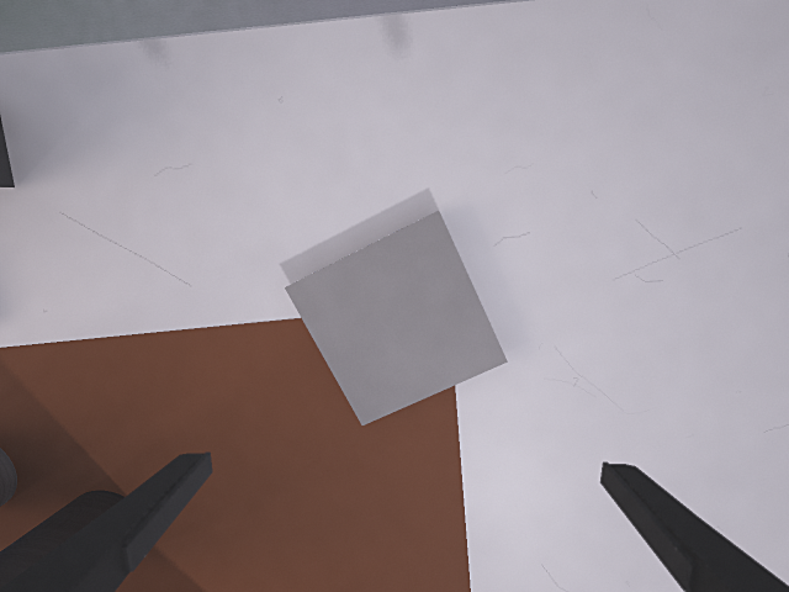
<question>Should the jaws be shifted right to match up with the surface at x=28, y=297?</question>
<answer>No</answer>
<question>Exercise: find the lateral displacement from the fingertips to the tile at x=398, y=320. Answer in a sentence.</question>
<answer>I'd say 0.003 m left.</answer>
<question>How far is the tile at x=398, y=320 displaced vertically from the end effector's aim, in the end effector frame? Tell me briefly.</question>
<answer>0.009 m up.</answer>
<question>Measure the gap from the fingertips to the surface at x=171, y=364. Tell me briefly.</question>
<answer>Something like 0.169 m.</answer>
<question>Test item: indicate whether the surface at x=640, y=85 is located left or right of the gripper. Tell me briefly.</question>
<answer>right</answer>
